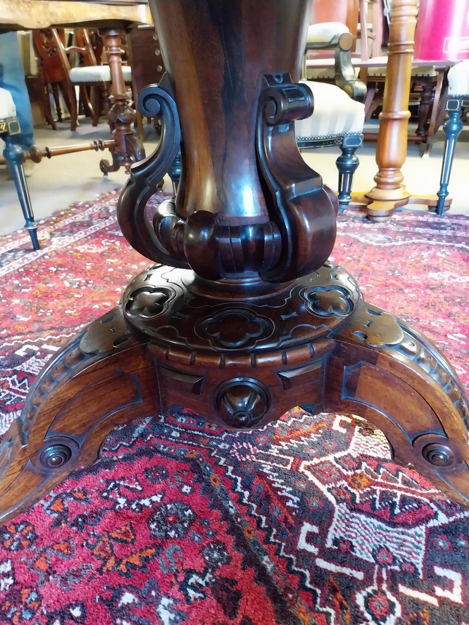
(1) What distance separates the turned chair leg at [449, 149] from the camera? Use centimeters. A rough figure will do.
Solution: 229cm
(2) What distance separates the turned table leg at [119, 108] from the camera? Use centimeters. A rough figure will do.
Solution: 273cm
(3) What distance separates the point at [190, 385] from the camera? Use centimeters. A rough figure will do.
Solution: 117cm
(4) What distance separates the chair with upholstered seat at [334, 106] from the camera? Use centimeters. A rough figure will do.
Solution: 209cm
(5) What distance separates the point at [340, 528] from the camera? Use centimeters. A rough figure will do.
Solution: 120cm
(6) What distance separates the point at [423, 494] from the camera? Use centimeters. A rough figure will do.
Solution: 126cm
